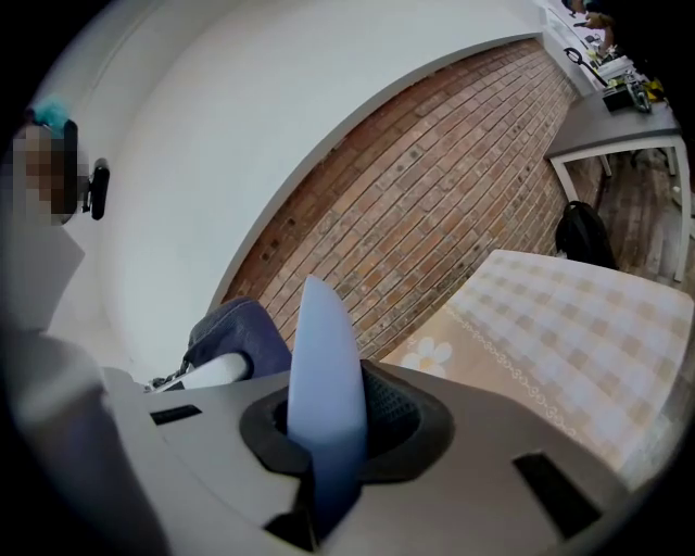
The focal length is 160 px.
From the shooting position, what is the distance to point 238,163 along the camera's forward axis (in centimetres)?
45.7

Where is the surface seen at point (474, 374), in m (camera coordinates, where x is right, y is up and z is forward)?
(0.290, -0.230, 0.299)

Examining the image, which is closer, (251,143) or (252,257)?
(251,143)

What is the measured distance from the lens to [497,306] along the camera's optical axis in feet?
1.194

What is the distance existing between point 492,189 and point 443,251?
1.306 ft

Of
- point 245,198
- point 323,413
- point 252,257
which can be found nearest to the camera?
point 323,413

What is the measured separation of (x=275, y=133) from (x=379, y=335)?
93.3 cm

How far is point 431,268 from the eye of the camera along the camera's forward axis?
67.0 cm

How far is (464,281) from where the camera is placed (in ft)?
2.208

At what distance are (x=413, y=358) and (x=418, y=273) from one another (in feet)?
1.149

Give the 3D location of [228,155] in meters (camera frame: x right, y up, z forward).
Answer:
(-0.457, 0.452, 0.447)

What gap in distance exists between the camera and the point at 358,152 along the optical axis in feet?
1.895

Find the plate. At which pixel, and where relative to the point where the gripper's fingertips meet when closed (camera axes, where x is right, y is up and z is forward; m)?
[321,380], offset (-0.007, 0.003, -0.035)

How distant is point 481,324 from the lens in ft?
1.239

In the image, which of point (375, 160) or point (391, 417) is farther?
point (375, 160)

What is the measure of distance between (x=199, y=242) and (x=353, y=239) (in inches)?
25.92

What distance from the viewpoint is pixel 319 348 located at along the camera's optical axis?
84mm

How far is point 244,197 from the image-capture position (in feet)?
1.615
